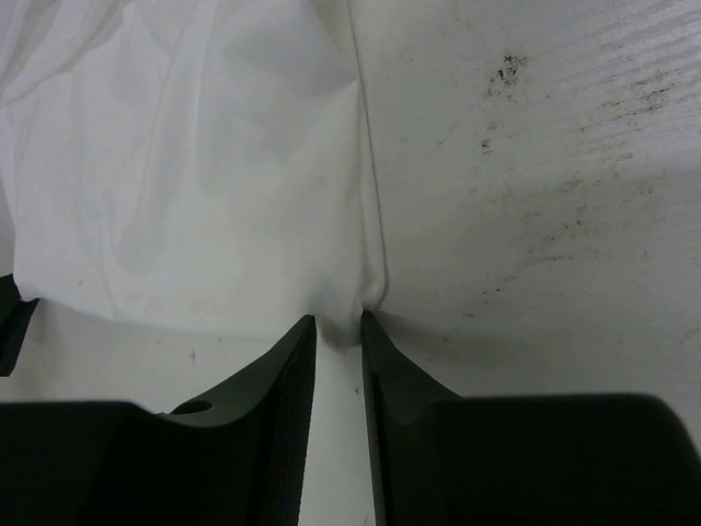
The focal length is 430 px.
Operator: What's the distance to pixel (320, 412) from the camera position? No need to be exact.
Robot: 18 centimetres
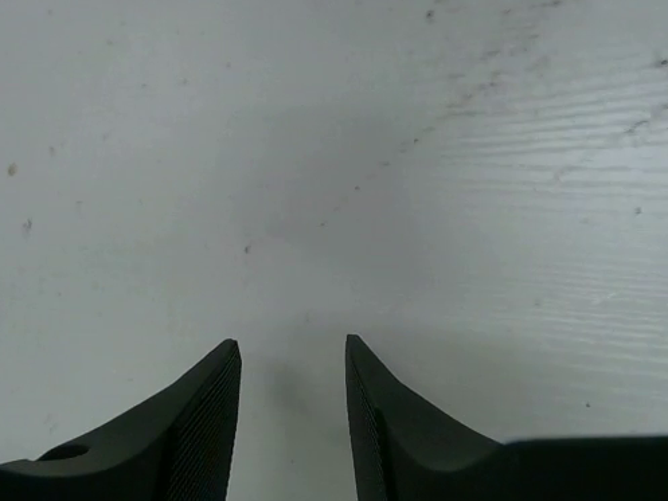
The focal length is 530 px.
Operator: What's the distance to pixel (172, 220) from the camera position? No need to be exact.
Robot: 20 centimetres
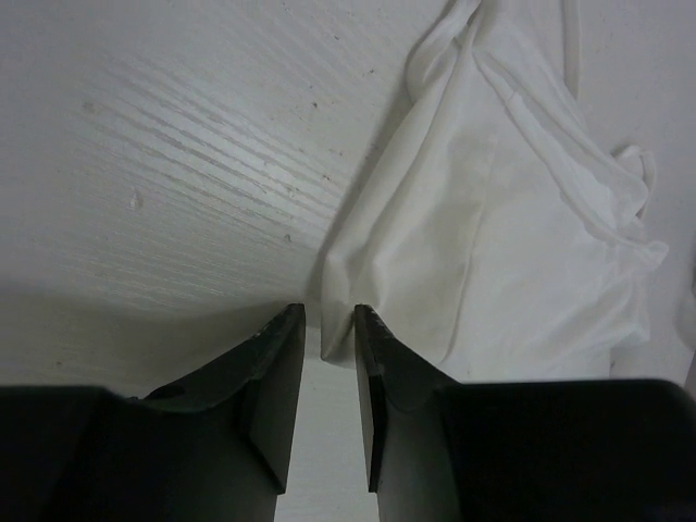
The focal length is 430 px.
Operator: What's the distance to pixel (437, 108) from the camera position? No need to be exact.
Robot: 17 centimetres
